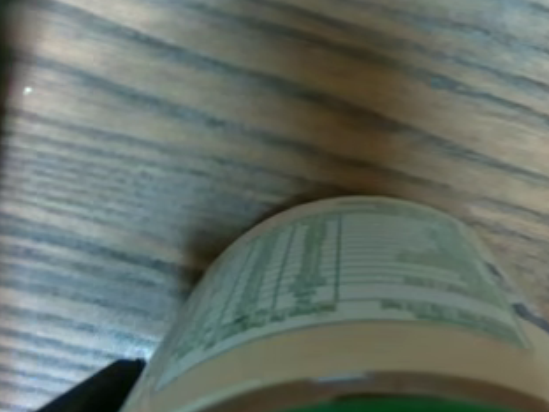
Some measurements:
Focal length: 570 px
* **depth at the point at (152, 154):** 0.105 m
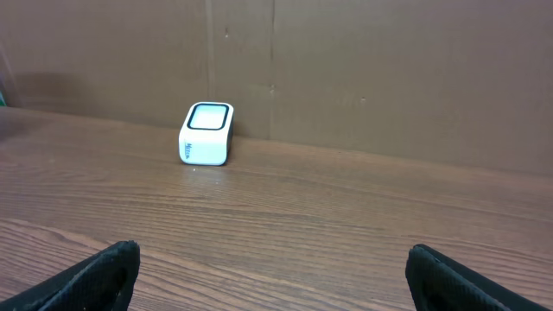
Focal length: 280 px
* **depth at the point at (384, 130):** 0.589 m
